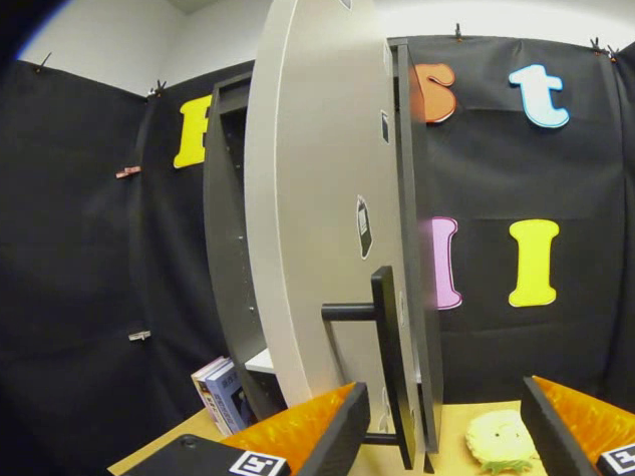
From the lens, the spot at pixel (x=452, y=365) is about 87.3 cm away.
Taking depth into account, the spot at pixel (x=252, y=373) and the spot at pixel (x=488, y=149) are 86.6 cm apart.
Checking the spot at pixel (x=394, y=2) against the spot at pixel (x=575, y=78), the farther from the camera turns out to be the spot at pixel (x=394, y=2).
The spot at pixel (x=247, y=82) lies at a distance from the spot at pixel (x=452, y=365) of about 99.9 cm.
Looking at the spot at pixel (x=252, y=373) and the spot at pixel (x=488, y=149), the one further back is the spot at pixel (x=488, y=149).
